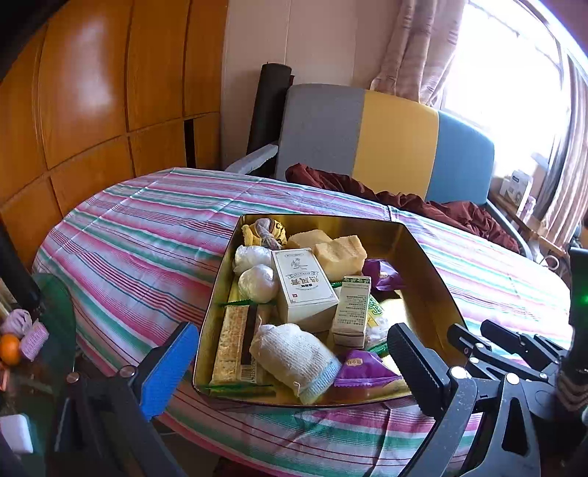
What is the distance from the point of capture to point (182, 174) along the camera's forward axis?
2.038 ft

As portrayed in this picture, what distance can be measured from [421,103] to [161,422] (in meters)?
1.42

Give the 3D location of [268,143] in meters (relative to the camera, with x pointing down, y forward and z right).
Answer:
(-0.599, 1.076, -0.128)

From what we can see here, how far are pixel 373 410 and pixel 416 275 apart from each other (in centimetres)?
21.2

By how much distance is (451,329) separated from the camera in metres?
0.16

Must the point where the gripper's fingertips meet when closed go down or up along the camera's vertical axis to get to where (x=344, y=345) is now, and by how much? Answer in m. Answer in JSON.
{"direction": "down", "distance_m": 0.050}

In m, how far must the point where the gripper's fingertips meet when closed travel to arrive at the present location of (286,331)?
0.06

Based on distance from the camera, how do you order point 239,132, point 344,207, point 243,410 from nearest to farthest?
point 243,410 < point 344,207 < point 239,132

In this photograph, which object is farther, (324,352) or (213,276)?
(213,276)

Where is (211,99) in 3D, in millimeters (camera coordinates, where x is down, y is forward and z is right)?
(-948, 1044, -488)

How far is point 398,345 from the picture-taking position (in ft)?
0.30

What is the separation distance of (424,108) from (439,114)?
3.23 inches

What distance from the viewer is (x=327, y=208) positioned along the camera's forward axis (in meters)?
0.48

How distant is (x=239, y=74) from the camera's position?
3.380ft

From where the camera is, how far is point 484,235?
60.1 centimetres

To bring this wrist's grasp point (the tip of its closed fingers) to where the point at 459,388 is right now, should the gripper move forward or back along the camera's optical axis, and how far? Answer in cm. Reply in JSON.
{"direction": "back", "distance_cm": 7.9}

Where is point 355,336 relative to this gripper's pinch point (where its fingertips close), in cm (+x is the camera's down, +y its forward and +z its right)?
(3.6, 5.8, 5.7)

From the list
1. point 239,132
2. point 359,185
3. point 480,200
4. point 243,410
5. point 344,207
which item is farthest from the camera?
point 239,132

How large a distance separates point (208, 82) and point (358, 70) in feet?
2.80

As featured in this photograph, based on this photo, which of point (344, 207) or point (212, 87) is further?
point (212, 87)

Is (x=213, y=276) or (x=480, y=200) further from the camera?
(x=480, y=200)

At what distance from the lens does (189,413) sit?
161 mm

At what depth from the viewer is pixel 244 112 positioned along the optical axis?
118.1 centimetres

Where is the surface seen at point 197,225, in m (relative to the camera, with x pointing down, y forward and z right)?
(-0.060, 0.403, -0.181)

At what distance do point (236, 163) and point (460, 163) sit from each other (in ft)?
3.35

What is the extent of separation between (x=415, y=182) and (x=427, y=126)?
29.0cm

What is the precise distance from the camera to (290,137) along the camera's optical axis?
3.213ft
